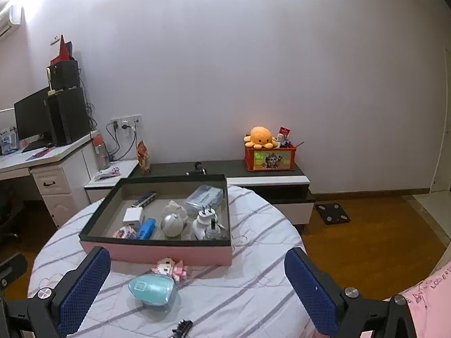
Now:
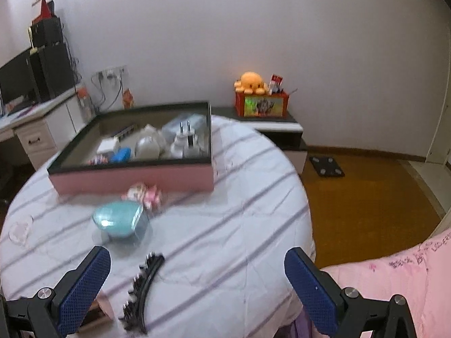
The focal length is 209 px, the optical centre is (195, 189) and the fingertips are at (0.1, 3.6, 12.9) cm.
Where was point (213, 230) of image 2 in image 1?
[232, 300]
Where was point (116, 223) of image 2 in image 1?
[150, 294]
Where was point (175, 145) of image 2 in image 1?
[198, 222]
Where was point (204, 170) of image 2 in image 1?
[224, 249]
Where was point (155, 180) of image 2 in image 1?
[181, 257]
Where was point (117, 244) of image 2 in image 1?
[150, 310]
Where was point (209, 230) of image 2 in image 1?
[228, 300]
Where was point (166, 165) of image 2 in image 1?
[191, 246]
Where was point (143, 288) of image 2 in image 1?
out of view
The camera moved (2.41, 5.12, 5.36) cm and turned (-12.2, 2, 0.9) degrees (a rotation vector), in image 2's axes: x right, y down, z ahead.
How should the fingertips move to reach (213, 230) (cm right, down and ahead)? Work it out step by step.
Match in image 1: (232, 300)
Lens distortion: too large to triangulate
Depth by eye ~ 24.9 cm
Right of the camera = (x - centre x) * depth / focal length = (213 - 195) * 24.9 / 209 = 2.1 cm
Down from the camera = (y - centre y) * depth / focal length = (230 - 189) * 24.9 / 209 = 4.9 cm
Offset = (right, down, depth) - fingertips = (2.1, 4.9, 24.9) - (0.1, 3.6, 12.9) = (2.0, 1.3, 12.0) cm
Between the fingers? no
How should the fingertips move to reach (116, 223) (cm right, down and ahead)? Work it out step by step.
Match in image 1: (150, 294)
Lens distortion: large, but it has little effect on this depth
With the camera's turn undone = (150, 294) rotated by (12.2, -2, -0.9) degrees = (147, 244)
Parallax in x = 147 - 116 = 31 px
Pixels from centre = 147 - 195 = -48 px
Depth = (focal length * move right - pixels from centre * move ahead) / parallax = (209 * 2.41 - (-48) * 5.36) / 31 = (503.69 - (-257.28)) / 31 = 760.97 / 31 = 24.5 cm
Right of the camera ~ -9.9 cm
Down from the camera ~ 4.1 cm
Offset = (right, down, depth) - fingertips = (-9.9, 4.1, 24.5) - (0.1, 3.6, 12.9) = (-10.0, 0.5, 11.6) cm
Between the fingers? no
